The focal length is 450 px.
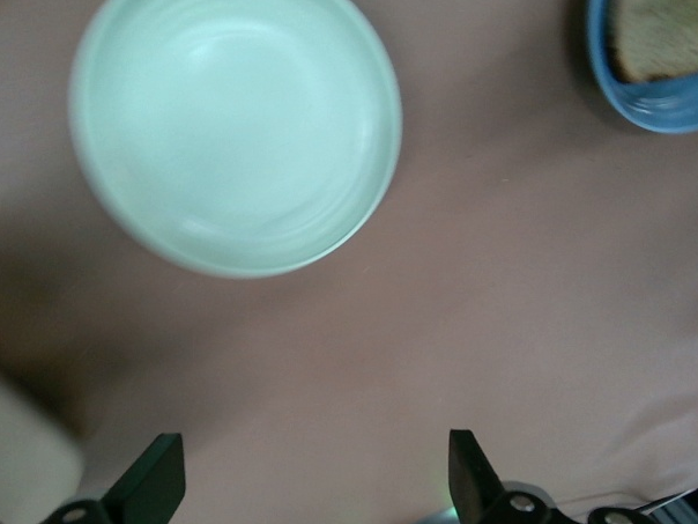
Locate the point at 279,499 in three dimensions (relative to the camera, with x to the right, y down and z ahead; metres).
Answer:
(-0.076, 0.259, 0.480)

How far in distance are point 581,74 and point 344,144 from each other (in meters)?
0.19

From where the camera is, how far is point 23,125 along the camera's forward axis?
0.28 meters

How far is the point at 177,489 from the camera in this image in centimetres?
14.2

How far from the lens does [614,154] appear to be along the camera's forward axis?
38.1 centimetres

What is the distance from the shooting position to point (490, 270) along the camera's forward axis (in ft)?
1.33

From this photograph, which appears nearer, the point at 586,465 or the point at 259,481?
the point at 259,481

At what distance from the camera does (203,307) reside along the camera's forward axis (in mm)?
362

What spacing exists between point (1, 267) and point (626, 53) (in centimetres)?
47.4

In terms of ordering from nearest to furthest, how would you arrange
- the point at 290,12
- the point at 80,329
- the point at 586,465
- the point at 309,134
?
the point at 290,12 → the point at 309,134 → the point at 80,329 → the point at 586,465

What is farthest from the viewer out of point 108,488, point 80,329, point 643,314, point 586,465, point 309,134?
point 586,465

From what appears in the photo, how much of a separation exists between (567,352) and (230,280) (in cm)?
35.8

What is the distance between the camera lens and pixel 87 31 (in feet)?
0.88

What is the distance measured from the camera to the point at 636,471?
0.60 metres

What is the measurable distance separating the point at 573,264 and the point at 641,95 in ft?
0.50

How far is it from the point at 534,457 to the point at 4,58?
627 millimetres

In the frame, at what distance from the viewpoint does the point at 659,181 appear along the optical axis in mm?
403

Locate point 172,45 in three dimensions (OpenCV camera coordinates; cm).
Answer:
(-10.6, -13.0, 27.0)

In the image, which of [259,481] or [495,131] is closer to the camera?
[495,131]

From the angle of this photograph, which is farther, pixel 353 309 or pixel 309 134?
pixel 353 309

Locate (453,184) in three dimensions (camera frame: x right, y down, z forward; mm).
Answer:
(84, -62, 362)

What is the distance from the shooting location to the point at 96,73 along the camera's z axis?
0.856ft

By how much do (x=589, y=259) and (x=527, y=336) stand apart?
0.312ft
